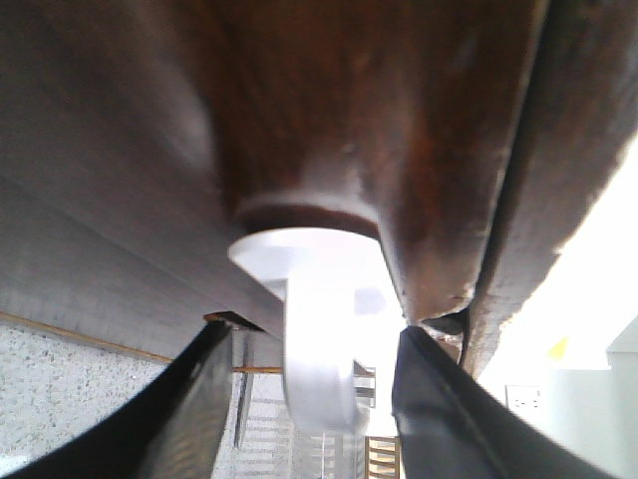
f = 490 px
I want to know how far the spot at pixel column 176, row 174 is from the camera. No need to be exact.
Roughly 0.08 m
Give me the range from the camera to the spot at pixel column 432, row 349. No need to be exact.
Roughly 0.10 m
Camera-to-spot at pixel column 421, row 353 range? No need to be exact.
Roughly 0.10 m
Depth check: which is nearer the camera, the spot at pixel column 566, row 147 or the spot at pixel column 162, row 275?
The spot at pixel column 566, row 147
